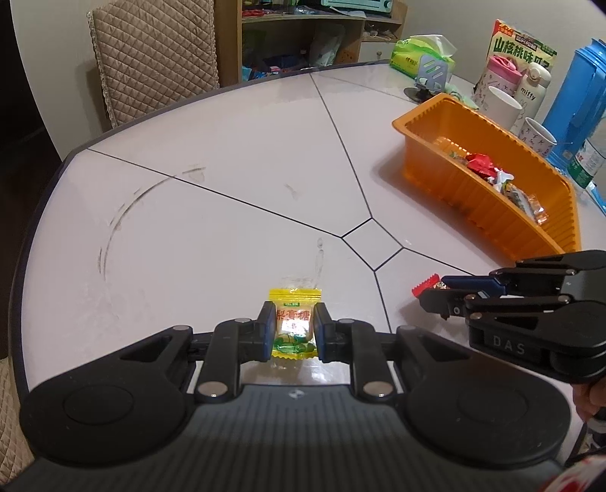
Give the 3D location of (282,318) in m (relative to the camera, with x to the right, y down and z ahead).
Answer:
(-0.007, 0.044, 0.152)

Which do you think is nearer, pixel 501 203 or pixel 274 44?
pixel 501 203

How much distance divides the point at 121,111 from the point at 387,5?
49.76 inches

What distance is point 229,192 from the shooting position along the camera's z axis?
0.952 feet

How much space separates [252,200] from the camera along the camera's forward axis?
0.286m

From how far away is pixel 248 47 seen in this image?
3.546 ft

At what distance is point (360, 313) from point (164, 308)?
0.161m

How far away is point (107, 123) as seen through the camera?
38.62 inches

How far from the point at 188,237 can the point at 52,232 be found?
18.6cm

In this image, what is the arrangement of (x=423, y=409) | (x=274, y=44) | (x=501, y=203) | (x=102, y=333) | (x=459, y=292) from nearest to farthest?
(x=423, y=409) < (x=459, y=292) < (x=102, y=333) < (x=501, y=203) < (x=274, y=44)

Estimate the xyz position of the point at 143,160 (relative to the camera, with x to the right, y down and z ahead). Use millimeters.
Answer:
(-195, -101, 315)

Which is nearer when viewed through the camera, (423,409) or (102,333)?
(423,409)

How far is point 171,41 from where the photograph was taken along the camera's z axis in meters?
0.717

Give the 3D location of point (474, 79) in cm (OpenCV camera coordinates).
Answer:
(81.9, -73.0, 95.1)

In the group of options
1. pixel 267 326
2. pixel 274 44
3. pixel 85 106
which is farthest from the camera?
pixel 274 44

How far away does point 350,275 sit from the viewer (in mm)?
243

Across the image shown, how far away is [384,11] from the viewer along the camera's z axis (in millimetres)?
998

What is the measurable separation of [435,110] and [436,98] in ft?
0.080

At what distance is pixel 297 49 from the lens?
4.007 ft

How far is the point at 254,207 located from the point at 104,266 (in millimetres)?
162

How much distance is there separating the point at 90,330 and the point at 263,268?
0.552 feet

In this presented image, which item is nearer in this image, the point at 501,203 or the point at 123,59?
the point at 501,203

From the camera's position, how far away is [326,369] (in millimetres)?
193
